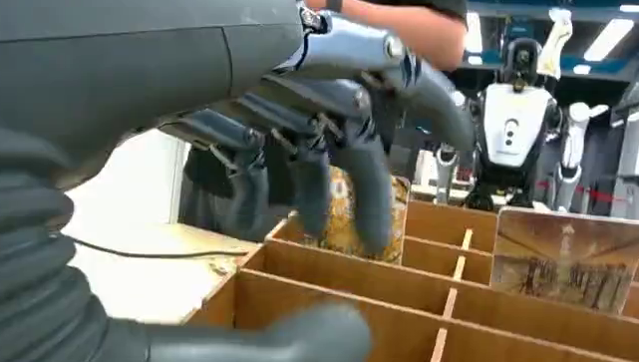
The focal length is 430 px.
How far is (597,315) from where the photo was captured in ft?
0.529

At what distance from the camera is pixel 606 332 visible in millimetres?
160

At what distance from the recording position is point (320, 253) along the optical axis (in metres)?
0.209

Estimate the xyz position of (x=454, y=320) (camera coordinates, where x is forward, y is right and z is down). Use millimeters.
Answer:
(164, 52, 54)

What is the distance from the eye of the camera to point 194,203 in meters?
0.736

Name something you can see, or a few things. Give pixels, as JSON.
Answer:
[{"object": "upright picture card", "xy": [570, 260]}]

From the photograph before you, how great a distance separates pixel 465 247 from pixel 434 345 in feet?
0.211

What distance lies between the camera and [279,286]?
19.0 cm

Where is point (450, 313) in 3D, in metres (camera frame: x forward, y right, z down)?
(0.169, 0.052, 0.053)

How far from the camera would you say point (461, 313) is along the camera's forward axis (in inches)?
7.12

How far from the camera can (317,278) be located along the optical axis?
0.209 metres

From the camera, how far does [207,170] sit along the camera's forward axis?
71.4 centimetres

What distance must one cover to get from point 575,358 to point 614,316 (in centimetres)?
3.2
